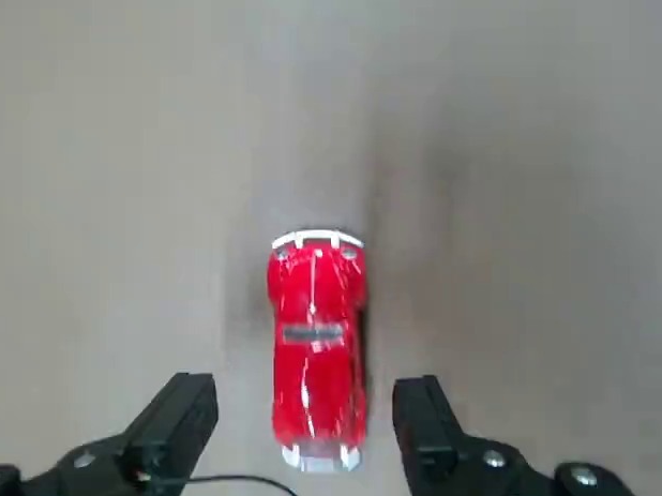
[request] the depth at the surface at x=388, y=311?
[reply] 205mm
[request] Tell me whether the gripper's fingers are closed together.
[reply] No, the gripper's fingers are spread apart.
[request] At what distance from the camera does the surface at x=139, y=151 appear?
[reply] 209mm
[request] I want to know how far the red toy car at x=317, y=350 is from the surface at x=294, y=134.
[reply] 103mm
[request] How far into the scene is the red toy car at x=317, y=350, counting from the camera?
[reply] 182mm
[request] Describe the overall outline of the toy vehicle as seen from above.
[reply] Elongated with rounded corners
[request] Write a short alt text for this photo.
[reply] Red toy car between black gripper fingers
